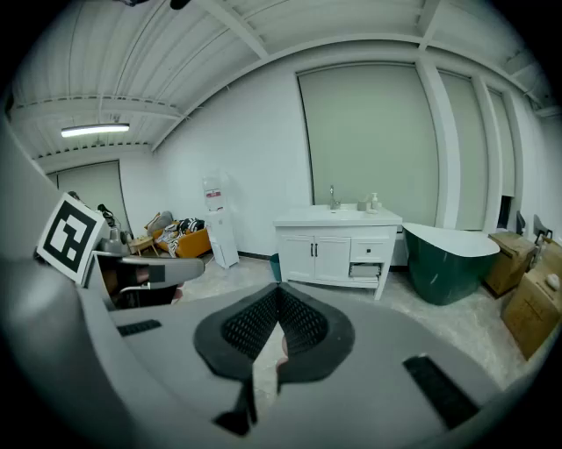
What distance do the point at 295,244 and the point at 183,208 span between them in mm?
2744

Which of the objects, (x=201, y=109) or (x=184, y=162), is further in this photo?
(x=184, y=162)

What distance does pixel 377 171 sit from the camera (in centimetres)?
121.5

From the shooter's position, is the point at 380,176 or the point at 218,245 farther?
the point at 218,245

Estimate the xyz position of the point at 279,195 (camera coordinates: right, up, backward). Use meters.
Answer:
(-0.016, 0.294, -1.598)

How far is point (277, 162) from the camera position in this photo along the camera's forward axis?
1500 mm

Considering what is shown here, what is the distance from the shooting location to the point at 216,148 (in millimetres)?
1795

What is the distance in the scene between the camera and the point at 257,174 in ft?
5.379

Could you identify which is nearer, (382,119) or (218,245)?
(382,119)

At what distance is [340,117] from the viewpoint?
119.8cm

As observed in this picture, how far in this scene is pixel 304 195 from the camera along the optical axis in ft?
4.854

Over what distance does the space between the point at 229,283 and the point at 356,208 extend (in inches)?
67.05

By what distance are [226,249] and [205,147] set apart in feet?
5.603

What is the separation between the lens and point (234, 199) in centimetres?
189.1

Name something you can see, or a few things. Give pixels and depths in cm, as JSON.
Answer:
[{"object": "cabinet", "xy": [334, 255], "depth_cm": 103.7}]

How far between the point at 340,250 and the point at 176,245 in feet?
7.622

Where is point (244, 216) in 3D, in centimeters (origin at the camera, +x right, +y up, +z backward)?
(-53.1, 5.7, -189.6)

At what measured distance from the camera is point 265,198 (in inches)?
66.34
